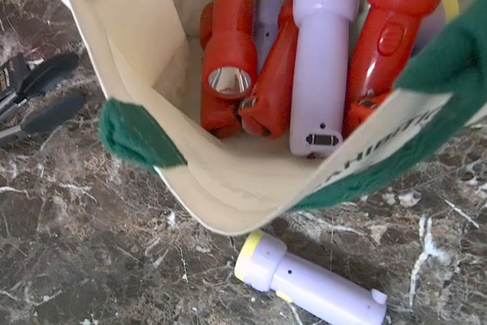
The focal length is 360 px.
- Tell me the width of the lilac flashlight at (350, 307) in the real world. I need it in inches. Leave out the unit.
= 1.4
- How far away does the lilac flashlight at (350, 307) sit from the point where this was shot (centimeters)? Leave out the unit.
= 28.2
